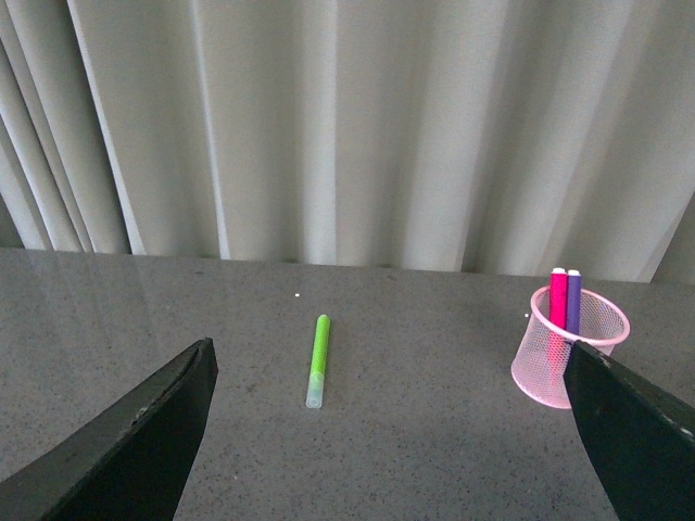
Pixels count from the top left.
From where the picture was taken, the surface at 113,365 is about 0.465 meters away.
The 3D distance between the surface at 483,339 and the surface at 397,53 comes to 0.360 meters.
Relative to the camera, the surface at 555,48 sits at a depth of 0.512 meters.
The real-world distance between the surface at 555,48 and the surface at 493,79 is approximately 0.088 meters.
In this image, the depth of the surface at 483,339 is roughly 0.530 meters.
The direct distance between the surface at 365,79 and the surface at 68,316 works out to 0.467 meters.
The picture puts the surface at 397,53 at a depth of 0.514 meters.
